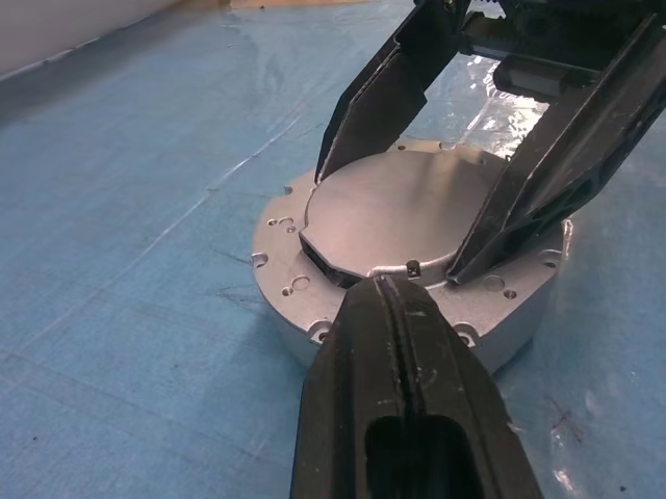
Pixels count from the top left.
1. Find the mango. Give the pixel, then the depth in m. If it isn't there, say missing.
missing
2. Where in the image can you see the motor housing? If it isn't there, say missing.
(313, 274)
